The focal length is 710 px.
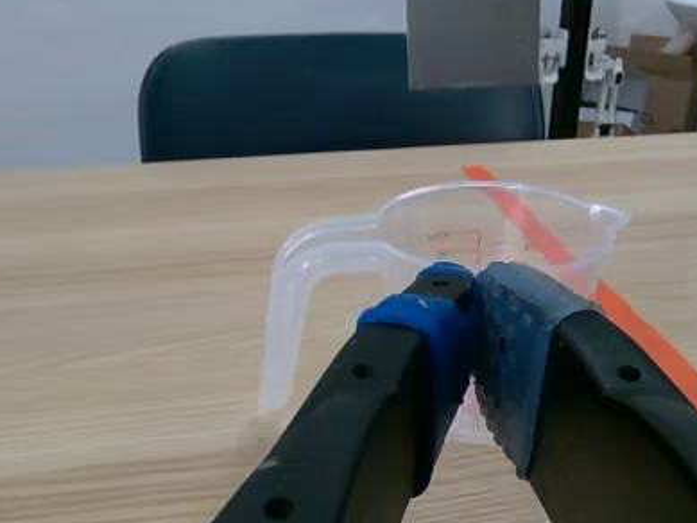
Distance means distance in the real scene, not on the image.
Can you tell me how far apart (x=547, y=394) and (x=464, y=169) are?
0.518m

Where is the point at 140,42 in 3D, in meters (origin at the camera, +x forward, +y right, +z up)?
(1.363, -0.381, 0.405)

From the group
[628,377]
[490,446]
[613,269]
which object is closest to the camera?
[628,377]

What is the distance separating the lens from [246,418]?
0.302 m

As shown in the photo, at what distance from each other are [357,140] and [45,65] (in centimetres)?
79.1

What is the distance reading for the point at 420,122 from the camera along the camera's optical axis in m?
0.817

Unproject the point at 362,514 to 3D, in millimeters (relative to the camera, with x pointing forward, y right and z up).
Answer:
(73, 2, -27)

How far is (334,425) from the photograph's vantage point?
77 mm

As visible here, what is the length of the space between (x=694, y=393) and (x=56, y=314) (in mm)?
326

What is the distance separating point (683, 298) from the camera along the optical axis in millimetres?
388

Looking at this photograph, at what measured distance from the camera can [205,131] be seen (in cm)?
75.2

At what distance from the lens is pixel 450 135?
82.3 centimetres

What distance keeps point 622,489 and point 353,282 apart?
0.340m

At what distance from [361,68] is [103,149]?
776mm

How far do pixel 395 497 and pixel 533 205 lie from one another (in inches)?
8.79

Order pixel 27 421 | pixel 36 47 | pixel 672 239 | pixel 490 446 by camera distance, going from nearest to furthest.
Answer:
pixel 490 446 < pixel 27 421 < pixel 672 239 < pixel 36 47

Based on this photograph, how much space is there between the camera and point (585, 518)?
0.089m

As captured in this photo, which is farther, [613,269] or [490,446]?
[613,269]

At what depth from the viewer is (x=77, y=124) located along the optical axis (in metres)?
1.382

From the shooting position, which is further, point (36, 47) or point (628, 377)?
point (36, 47)

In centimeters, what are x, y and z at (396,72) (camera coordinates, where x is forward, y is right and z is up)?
(80.7, 5.6, 21.3)

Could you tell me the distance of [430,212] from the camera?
0.296 metres

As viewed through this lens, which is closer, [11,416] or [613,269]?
[11,416]
